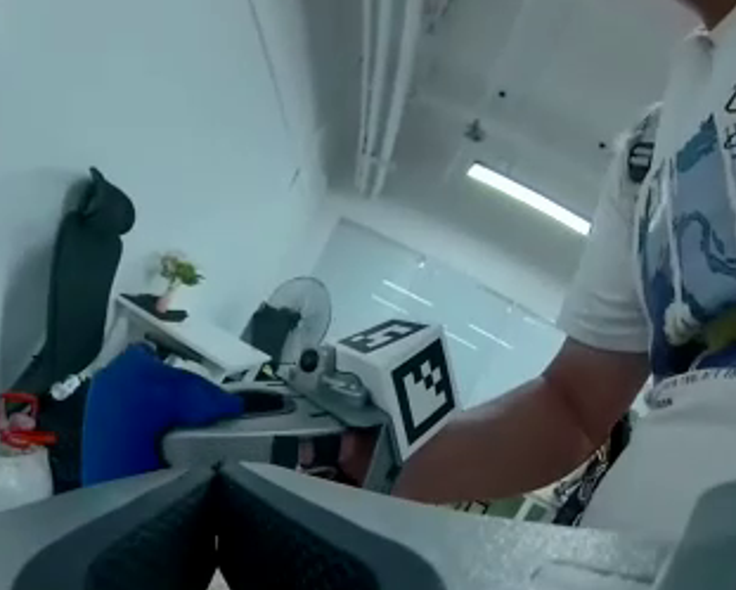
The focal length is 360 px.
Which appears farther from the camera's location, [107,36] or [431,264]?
[431,264]

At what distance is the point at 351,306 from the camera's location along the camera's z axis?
4.58 metres

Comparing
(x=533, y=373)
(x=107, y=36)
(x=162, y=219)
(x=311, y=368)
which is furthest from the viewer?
(x=533, y=373)

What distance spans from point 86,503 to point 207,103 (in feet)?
5.80

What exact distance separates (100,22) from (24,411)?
1.15 m

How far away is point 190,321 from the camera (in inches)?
66.18

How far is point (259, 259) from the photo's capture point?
3.13 m

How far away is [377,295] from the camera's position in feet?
15.12

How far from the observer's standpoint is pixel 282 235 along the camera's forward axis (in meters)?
3.52

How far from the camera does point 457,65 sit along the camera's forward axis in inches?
138.29

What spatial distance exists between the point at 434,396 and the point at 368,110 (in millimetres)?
3290

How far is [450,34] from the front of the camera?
3.14 m

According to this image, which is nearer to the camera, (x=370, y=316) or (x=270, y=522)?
(x=270, y=522)

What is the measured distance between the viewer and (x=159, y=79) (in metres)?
1.03

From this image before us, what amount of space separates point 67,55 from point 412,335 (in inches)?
43.97

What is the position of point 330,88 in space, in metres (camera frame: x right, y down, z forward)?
(-0.238, -1.872, 3.027)

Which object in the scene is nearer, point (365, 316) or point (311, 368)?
point (311, 368)

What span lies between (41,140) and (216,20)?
97.6 cm

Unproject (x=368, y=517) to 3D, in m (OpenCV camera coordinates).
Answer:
(0.003, 0.053, 0.082)

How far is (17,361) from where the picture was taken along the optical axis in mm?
827

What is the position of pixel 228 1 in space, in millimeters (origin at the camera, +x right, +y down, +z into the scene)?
(-496, -1300, 1203)

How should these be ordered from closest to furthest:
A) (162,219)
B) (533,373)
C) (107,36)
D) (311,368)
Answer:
(311,368) → (107,36) → (162,219) → (533,373)

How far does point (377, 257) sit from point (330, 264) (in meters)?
0.61
